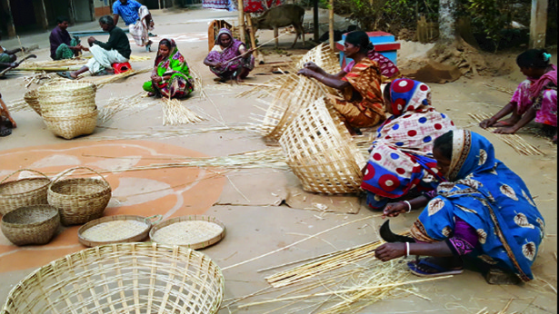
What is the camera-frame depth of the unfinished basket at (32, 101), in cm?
537.5
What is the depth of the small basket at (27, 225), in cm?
295.9
